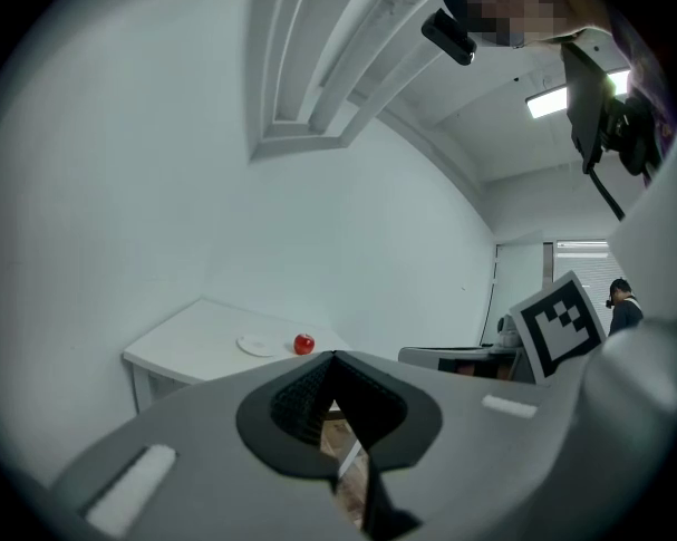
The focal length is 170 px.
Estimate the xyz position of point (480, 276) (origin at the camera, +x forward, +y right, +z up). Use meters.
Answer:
(1.969, 2.002, -0.072)

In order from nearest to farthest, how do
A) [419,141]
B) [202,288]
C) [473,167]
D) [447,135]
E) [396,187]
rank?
[202,288], [396,187], [419,141], [447,135], [473,167]

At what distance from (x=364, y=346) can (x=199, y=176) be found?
4.243 feet

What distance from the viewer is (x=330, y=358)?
0.10 metres

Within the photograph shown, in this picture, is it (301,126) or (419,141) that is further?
(419,141)

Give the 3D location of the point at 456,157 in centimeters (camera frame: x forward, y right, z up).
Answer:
(198.8, 180.7, 173.8)

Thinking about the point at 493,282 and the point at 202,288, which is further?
the point at 493,282

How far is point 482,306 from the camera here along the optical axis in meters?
2.05

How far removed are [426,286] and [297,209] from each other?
125.0cm

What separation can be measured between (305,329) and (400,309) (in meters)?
0.80

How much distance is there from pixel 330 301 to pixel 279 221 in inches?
22.34

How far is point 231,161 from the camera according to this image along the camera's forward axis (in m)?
0.59

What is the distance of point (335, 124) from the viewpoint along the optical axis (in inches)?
40.36

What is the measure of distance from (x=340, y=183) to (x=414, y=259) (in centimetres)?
84.2

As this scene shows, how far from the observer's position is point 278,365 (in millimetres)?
85

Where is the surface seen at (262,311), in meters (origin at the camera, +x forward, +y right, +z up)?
(0.867, -0.418, -0.227)

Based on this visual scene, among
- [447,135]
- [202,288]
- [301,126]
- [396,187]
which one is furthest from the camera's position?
[447,135]

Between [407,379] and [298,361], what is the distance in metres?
0.06

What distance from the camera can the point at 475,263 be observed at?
188.5 centimetres

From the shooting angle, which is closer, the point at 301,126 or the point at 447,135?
the point at 301,126

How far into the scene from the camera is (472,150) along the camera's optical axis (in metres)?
2.06

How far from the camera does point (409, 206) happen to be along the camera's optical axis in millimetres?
1319

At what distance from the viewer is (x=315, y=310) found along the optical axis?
3.261 feet
